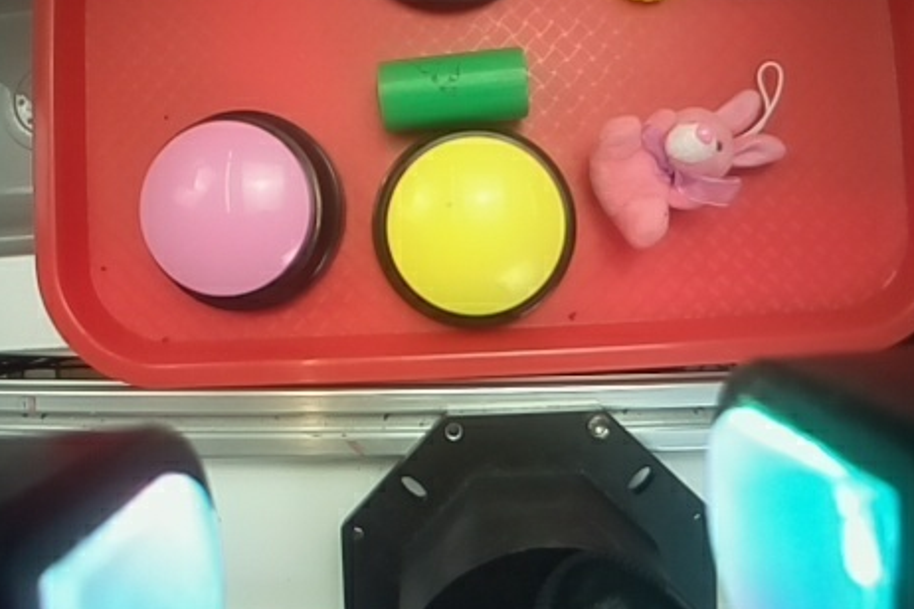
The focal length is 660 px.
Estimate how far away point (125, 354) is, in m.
0.285
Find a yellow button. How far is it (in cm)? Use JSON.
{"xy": [475, 224], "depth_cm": 26.6}
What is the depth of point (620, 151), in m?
0.274
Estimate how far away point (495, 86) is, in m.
0.276
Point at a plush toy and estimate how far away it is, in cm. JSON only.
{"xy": [667, 171], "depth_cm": 27.8}
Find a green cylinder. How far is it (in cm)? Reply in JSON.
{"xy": [452, 89], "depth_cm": 27.7}
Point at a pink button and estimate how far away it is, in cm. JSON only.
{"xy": [236, 206], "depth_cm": 26.7}
